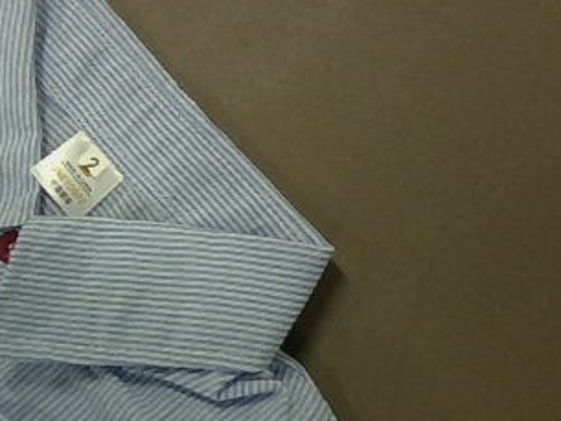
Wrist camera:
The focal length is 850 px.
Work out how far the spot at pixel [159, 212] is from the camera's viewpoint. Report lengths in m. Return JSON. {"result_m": 0.293}
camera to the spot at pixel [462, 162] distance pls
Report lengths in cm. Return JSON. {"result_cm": 28.7}
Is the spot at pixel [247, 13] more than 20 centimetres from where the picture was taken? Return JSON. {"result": true}
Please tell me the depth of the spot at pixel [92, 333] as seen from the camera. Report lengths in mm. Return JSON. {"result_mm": 279}
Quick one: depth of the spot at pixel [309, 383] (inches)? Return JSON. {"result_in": 10.5}
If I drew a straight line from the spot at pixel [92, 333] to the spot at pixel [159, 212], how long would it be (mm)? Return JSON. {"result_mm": 47}
